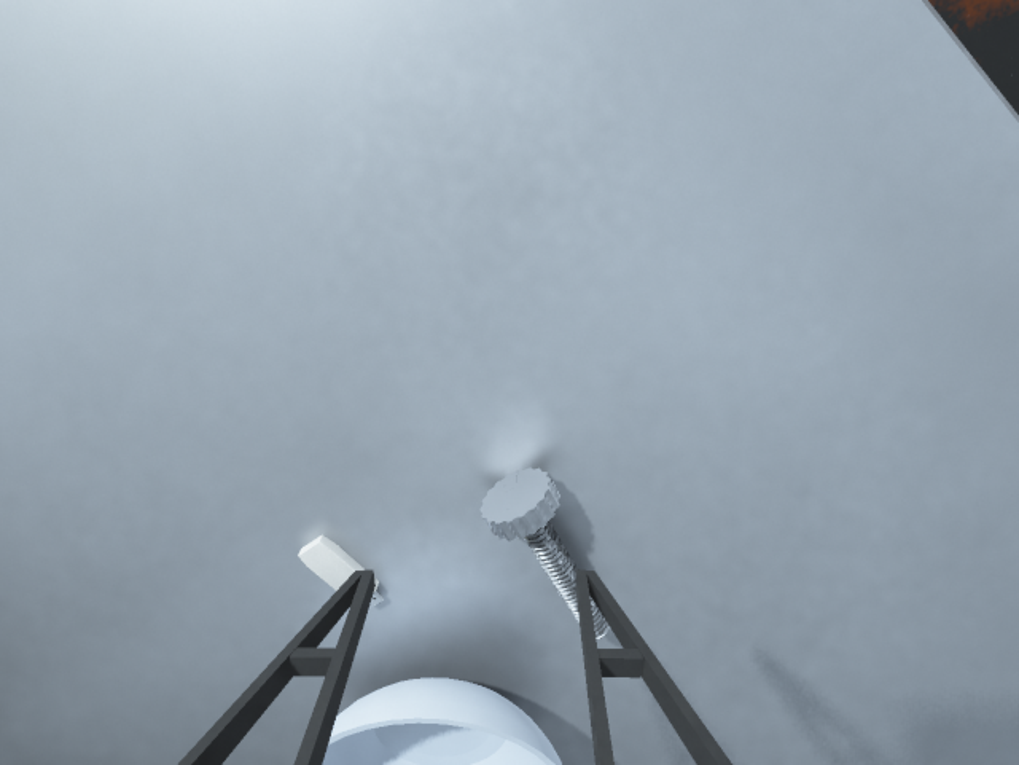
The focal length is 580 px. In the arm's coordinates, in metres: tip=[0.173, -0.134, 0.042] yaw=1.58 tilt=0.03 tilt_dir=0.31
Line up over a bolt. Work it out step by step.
Bolt: at (527, 512)
Where the gripper would land: (492, 363)
Gap right in the image ~ 0.012 m
Gap up in the image ~ -0.044 m
Image right, in the arm's axes = (cos(yaw), sin(yaw)) = (cos(1.58), sin(1.58)) = (-0.009, 1.000)
Image up, in the arm's axes = (-sin(yaw), cos(yaw)) = (-1.000, -0.009)
Move = gap right * image right + gap up * image up = 0.012 * (-0.009, 1.000) + (-0.044) * (-1.000, -0.009) = (0.044, 0.012) m
Goal = tip + move = (0.173, -0.134) + (0.044, 0.012) = (0.217, -0.122) m
Length of the move = sqrt(0.044**2 + 0.012**2) = 0.046 m
Lined up to begin with (within 0.02 m)? 0.046 >= 0.02, so no
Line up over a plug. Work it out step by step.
Plug: at (333, 564)
Where the gripper would land: (492, 363)
Gap right in the image ~ -0.069 m
Gap up in the image ~ -0.088 m
Image right, in the arm's axes = (cos(yaw), sin(yaw)) = (cos(1.58), sin(1.58)) = (-0.009, 1.000)
Image up, in the arm's axes = (-sin(yaw), cos(yaw)) = (-1.000, -0.009)
Move = gap right * image right + gap up * image up = -0.069 * (-0.009, 1.000) + (-0.088) * (-1.000, -0.009) = (0.089, -0.068) m
Goal = tip + move = (0.173, -0.134) + (0.089, -0.068) = (0.262, -0.202) m
Length of the move = sqrt(0.089**2 + (-0.068)**2) = 0.112 m
Lined up to begin with (within 0.02 m)? 0.112 >= 0.02, so no
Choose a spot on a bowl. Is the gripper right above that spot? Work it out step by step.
Bowl: at (437, 738)
Where the gripper would land: (492, 363)
Gap right in the image ~ -0.035 m
Gap up in the image ~ -0.207 m
Image right, in the arm's axes = (cos(yaw), sin(yaw)) = (cos(1.58), sin(1.58)) = (-0.009, 1.000)
Image up, in the arm's axes = (-sin(yaw), cos(yaw)) = (-1.000, -0.009)
Move = gap right * image right + gap up * image up = -0.035 * (-0.009, 1.000) + (-0.207) * (-1.000, -0.009) = (0.207, -0.033) m
Goal = tip + move = (0.173, -0.134) + (0.207, -0.033) = (0.380, -0.167) m
Length of the move = sqrt(0.207**2 + (-0.033)**2) = 0.210 m
Lined up (within 0.02 m)? 0.210 >= 0.02, so no
